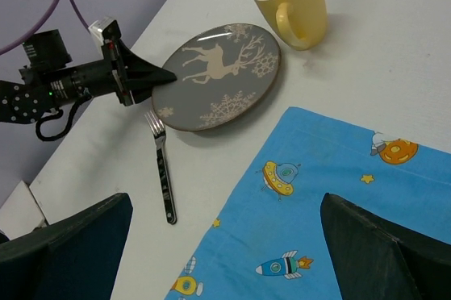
If the robot picked up the fork at pixel x=162, y=172, it would carry it to the placemat at pixel x=311, y=221 by moving it to the right in the frame.
the on-screen vertical direction for getting the plate at pixel x=219, y=76 to the placemat at pixel x=311, y=221 is down
The plate at pixel x=219, y=76, when compared with the placemat at pixel x=311, y=221 in the photo, sits on the left.
